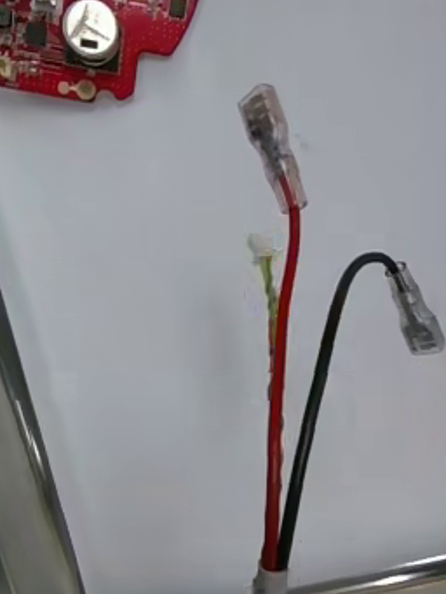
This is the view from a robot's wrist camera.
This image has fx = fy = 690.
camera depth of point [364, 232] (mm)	236
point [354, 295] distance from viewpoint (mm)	239
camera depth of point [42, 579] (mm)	241
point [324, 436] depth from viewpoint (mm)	245
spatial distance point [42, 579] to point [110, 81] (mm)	173
